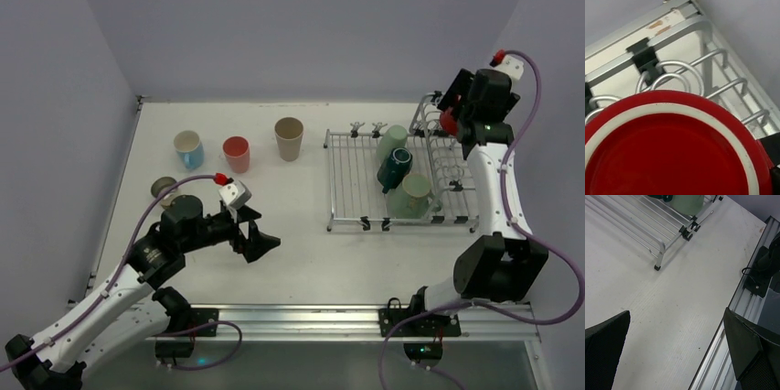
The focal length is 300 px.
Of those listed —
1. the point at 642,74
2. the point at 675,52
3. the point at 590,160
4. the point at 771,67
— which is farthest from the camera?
the point at 675,52

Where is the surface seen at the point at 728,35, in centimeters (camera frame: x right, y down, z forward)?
(7.7, -10.4, 53.0)

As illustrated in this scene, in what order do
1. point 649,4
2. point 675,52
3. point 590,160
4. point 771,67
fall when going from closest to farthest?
point 590,160, point 771,67, point 675,52, point 649,4

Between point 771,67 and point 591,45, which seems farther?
point 591,45

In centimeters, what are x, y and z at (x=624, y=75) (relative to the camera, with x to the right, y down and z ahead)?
(-9.8, -3.6, 50.7)

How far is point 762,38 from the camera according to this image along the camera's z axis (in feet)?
1.44

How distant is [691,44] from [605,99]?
320 mm

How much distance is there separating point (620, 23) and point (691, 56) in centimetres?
14.7

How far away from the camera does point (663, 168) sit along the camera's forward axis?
0.358 ft

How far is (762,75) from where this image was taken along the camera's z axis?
0.49 m

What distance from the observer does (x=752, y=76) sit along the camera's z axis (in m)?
0.49

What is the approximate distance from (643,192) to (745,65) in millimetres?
439

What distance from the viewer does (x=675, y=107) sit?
0.352ft

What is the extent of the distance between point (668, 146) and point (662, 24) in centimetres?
45.5

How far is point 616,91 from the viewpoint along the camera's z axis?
0.50m

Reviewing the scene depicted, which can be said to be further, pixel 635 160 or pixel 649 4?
pixel 649 4

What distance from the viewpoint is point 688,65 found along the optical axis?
0.22 m

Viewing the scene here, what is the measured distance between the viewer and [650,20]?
55.2 centimetres

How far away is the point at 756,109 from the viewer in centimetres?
47.0

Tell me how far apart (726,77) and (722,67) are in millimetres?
16

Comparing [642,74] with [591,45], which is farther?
[591,45]

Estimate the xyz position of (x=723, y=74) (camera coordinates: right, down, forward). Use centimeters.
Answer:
(6.4, -3.6, 48.4)
